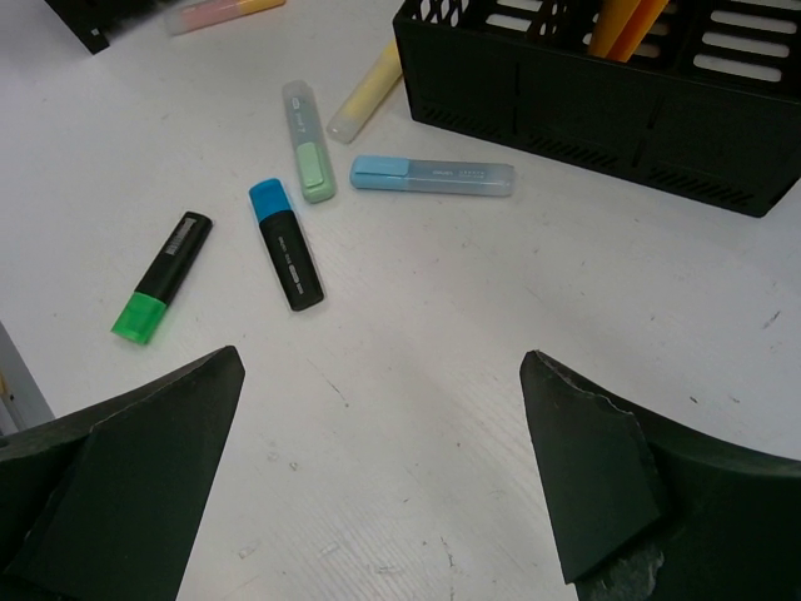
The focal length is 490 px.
Q1. If arms enter from the left and right edges of the photo and the nearer arm always does the grasp, should the right arm take the blue-capped black highlighter at (279, 226)?
[1] yes
[2] no
A1. [2]

Q2. Suppose the left side of the image were blacked out. Would the blue cap at (268, 197) be hidden?
[1] no
[2] yes
A2. [2]

